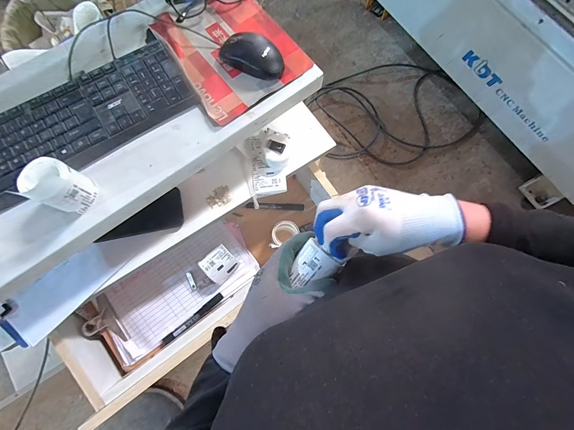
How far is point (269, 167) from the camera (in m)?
0.522
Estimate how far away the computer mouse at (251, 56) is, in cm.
45.5
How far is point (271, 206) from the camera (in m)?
0.689
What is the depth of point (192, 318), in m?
0.576
